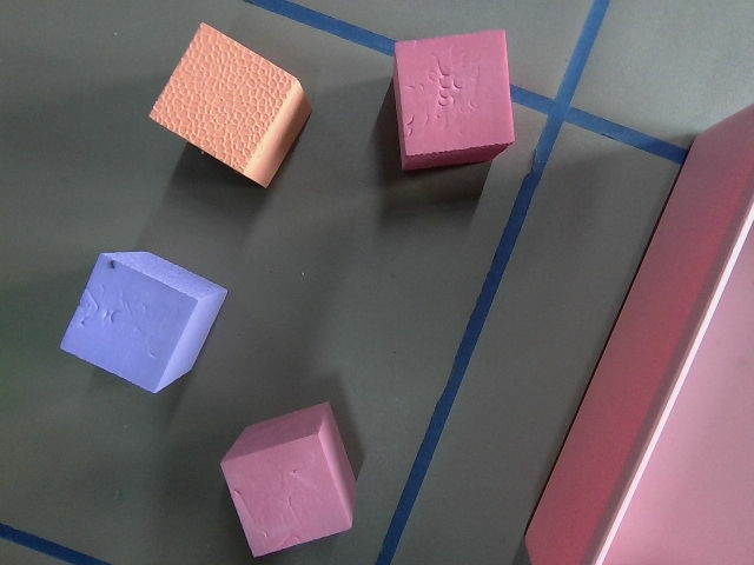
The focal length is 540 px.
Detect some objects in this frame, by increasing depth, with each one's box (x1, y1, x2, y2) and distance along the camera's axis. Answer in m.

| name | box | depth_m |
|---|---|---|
| orange cube | [150, 24, 311, 187] | 0.295 |
| pink cube | [393, 29, 515, 170] | 0.297 |
| blue cube | [61, 252, 227, 392] | 0.305 |
| pink cube | [221, 403, 356, 557] | 0.310 |
| pink box | [527, 106, 754, 565] | 0.364 |

